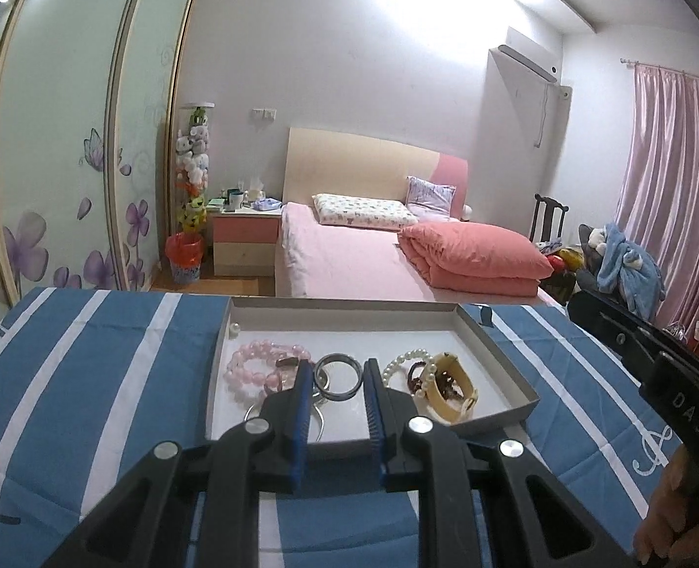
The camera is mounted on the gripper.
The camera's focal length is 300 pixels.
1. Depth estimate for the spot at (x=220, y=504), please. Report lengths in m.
Somewhere near 0.046 meters.
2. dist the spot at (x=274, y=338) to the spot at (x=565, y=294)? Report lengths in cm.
That's roughly 269.5 centimeters.
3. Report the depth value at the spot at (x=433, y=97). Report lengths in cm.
I'd say 204.3 centimeters.
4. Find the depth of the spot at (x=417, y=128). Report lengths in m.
It's 2.140 meters away.
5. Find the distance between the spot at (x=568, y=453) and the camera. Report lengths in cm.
It's about 23.1 centimeters away.
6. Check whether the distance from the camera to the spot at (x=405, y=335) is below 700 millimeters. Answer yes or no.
Yes
